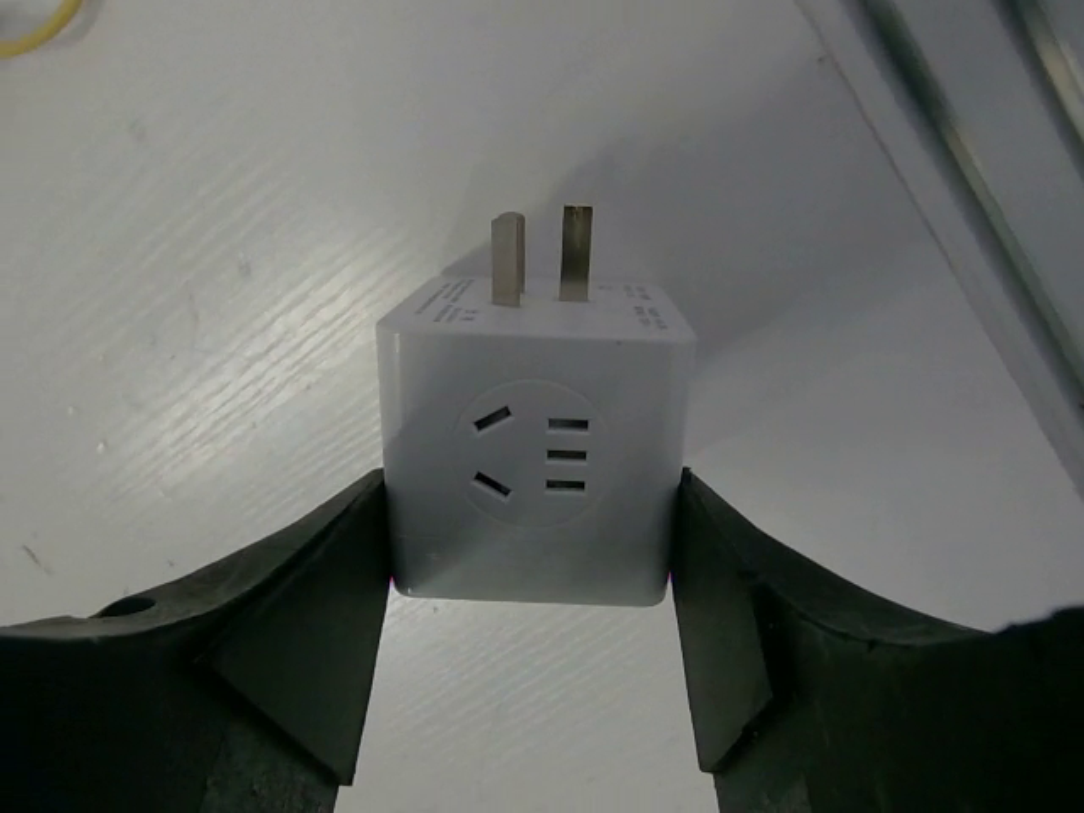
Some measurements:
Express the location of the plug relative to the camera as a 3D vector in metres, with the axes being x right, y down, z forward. -0.004, -0.001, 0.123
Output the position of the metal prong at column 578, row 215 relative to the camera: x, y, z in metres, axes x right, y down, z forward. 0.005, -0.040, 0.144
